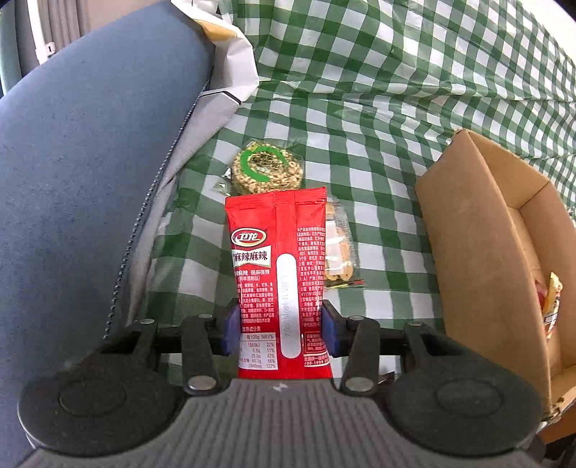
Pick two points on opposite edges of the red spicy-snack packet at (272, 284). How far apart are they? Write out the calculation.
Physical span ≈ 4.5 cm
Opposite edges: (237, 285), (323, 283)
Span in the image = √((323 − 237)² + (285 − 283)²) = 86 px
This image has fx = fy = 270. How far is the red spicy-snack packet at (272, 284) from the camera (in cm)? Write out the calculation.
Depth = focal length × physical span ÷ span in the image = 270 × 4.5 ÷ 86 = 14.1 cm
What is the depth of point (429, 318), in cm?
26.6
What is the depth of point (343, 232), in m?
0.27
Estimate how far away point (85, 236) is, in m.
0.14
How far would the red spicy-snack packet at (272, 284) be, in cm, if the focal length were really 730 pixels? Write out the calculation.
Depth = focal length × physical span ÷ span in the image = 730 × 4.5 ÷ 86 = 38.2 cm
